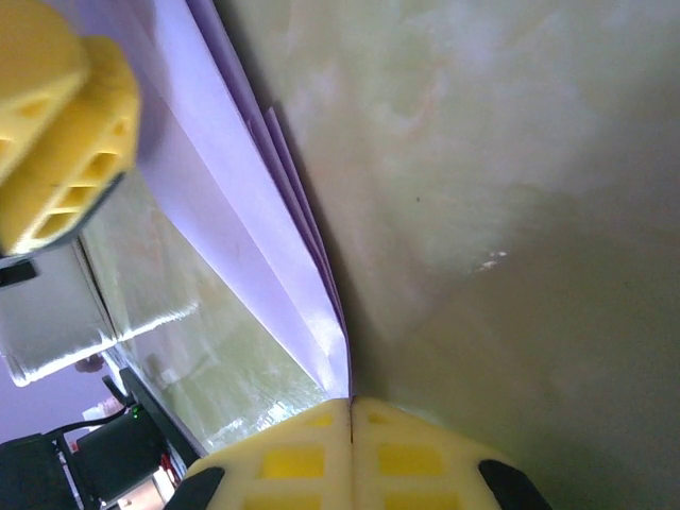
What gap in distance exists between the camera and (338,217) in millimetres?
83

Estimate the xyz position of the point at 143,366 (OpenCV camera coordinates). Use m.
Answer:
(-0.174, 0.096, 0.359)

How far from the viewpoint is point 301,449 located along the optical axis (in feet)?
0.231

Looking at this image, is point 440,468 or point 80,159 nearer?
point 440,468

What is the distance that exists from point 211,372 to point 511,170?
0.180 metres

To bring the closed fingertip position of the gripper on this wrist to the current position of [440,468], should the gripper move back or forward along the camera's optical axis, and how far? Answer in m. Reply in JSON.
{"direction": "back", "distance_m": 0.029}

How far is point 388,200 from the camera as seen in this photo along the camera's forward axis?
2.80 inches

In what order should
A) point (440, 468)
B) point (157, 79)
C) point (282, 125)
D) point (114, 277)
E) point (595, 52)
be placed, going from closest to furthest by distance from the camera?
point (595, 52) → point (440, 468) → point (282, 125) → point (157, 79) → point (114, 277)

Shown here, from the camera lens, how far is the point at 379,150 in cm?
6.9

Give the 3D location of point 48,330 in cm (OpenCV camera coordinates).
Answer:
(-28.4, 7.3, 39.5)

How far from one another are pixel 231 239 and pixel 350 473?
7.8cm

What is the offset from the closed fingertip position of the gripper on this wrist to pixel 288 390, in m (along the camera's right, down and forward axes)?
(-0.019, 0.007, 0.041)

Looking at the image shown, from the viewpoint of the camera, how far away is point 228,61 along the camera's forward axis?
0.290 feet

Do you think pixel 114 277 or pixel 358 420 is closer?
pixel 358 420

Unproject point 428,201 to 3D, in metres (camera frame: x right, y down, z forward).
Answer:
(0.013, -0.008, 0.065)

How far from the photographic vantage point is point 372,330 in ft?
0.288

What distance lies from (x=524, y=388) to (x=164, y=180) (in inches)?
5.21

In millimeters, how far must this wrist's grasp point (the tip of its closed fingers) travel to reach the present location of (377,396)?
8

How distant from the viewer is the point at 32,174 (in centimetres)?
10.5

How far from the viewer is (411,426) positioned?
0.248 feet

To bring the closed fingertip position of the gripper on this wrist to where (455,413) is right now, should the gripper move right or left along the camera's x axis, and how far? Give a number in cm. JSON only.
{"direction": "right", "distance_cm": 1.9}

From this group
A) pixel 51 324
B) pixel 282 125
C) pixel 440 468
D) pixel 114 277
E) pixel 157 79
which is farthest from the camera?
pixel 51 324

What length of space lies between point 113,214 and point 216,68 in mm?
187

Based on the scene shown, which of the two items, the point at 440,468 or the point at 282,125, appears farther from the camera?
the point at 282,125

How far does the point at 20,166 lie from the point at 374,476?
4.40 inches

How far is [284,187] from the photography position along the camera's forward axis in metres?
0.090

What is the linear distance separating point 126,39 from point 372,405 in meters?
0.124
